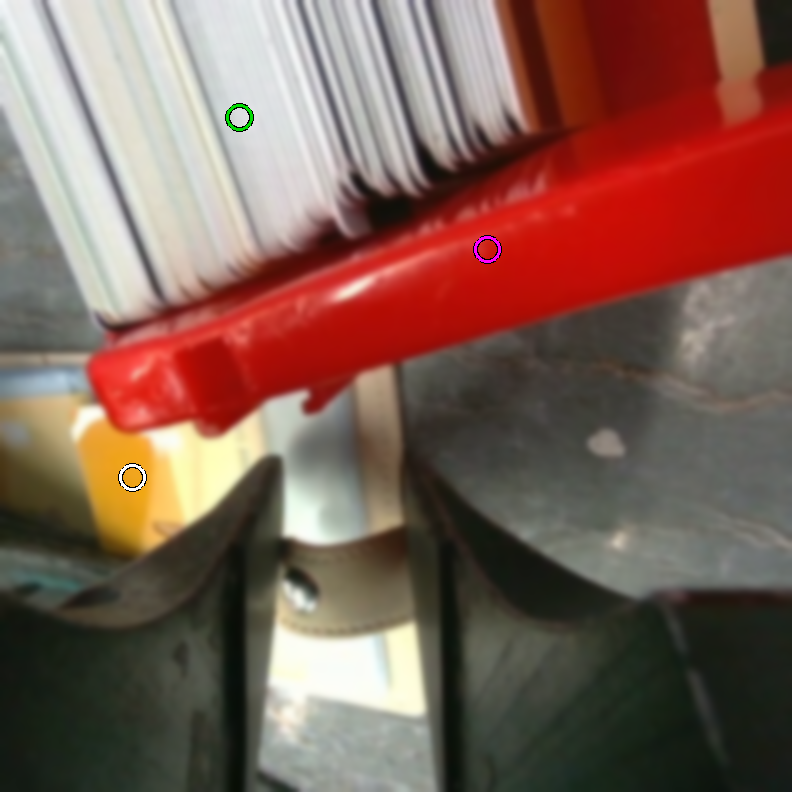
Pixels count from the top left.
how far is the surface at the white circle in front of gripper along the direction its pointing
0.6 inches
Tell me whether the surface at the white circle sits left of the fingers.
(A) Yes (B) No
(A) Yes
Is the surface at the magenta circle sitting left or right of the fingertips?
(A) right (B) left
(A) right
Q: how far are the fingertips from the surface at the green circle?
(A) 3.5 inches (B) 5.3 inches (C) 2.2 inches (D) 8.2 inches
(A) 3.5 inches
